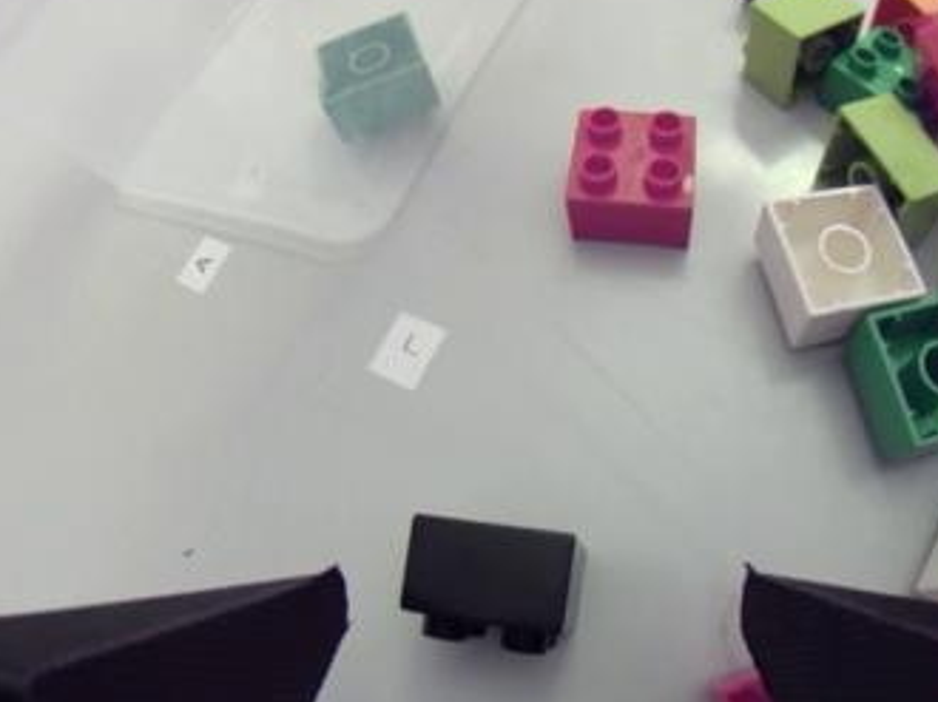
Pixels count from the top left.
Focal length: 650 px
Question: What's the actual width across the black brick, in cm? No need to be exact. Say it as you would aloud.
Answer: two centimetres

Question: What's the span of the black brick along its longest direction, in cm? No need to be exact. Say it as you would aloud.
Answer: three centimetres

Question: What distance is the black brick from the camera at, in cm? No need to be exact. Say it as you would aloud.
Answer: twelve centimetres

